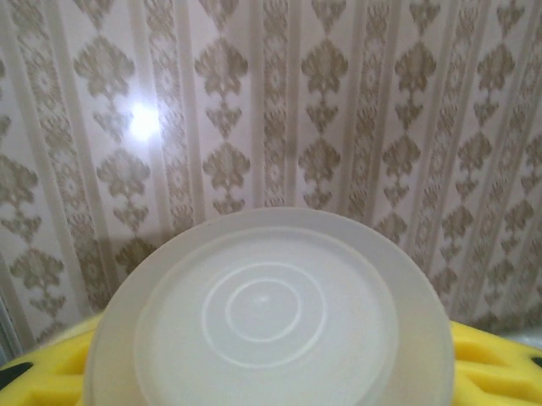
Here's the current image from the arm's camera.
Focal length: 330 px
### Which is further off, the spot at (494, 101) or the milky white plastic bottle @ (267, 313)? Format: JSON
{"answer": "spot at (494, 101)"}

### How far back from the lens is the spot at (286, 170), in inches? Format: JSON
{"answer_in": 19.8}

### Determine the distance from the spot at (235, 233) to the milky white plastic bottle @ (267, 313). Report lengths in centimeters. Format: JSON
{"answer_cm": 2.1}

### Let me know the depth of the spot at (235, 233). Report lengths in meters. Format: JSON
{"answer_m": 0.080}

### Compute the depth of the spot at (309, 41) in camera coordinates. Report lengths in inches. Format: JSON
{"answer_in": 17.2}

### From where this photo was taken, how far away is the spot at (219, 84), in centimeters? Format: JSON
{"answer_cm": 43.4}

